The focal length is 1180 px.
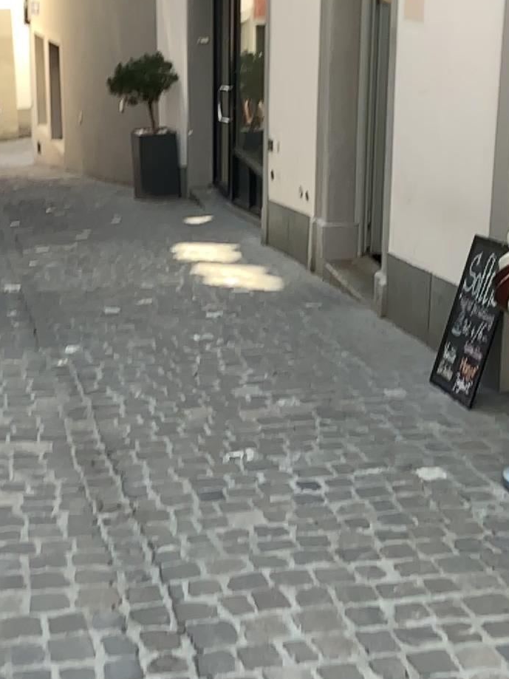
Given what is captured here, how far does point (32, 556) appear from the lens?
3059 millimetres

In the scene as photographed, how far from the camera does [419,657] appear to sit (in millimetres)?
2577

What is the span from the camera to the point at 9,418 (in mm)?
4221

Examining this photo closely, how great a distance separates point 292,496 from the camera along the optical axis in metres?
3.49

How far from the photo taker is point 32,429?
4.11 meters

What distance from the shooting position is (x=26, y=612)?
9.05 ft

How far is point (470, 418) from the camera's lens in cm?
417

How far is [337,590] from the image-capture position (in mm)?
2876
